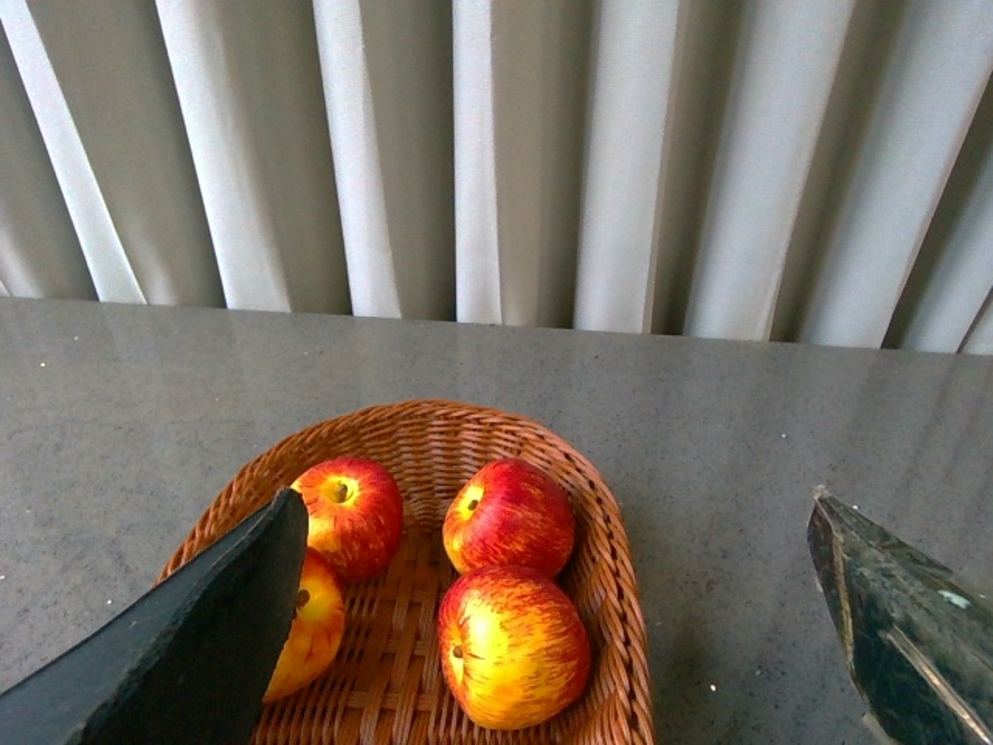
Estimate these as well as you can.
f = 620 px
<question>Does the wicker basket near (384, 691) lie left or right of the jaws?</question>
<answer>Confirmed: left.</answer>
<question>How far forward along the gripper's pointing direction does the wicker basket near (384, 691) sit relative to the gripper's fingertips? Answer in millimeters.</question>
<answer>About 115 millimeters along the axis.</answer>
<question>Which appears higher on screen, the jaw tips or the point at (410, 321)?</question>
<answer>The point at (410, 321) is higher in the photo.</answer>
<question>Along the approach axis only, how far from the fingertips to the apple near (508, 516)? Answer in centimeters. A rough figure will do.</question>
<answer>17 centimeters ahead.</answer>
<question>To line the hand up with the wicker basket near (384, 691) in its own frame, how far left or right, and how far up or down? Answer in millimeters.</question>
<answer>Go 65 millimeters left and 225 millimeters down.</answer>
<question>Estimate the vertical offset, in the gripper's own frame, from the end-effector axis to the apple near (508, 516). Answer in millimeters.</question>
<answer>Move the gripper 156 millimeters down.</answer>
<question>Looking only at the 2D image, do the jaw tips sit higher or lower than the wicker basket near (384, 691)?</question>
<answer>In the 2D image, the jaw tips appear higher than the wicker basket near (384, 691).</answer>
